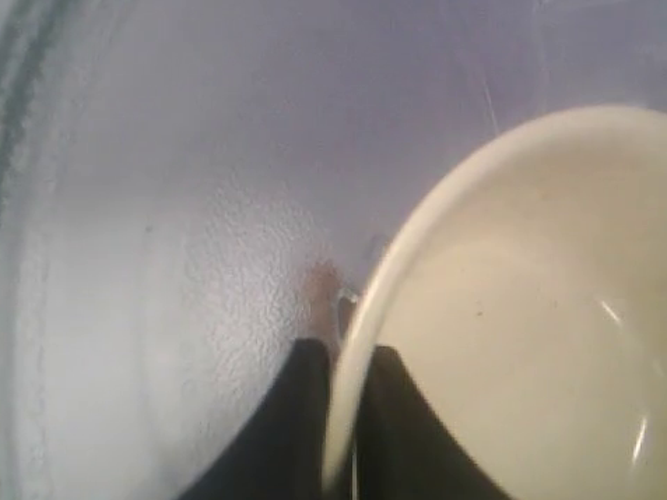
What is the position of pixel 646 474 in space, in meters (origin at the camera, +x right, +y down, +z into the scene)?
(0.076, 0.054, 0.167)

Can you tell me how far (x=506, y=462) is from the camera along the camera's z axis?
0.16m

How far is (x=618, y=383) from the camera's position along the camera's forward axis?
174 millimetres

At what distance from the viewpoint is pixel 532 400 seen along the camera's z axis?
6.52 inches

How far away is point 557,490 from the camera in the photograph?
0.16 metres

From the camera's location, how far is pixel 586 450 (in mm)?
166

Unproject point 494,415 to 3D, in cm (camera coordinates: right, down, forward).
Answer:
(3.8, 3.9, 16.1)

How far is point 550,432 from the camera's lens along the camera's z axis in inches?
6.49

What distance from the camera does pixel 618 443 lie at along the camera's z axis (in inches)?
6.67

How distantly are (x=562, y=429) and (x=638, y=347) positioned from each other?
0.104ft

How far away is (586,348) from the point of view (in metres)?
0.17

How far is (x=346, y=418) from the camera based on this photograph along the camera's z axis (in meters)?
0.10

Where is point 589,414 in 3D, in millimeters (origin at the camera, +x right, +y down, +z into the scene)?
(63, 40, 170)
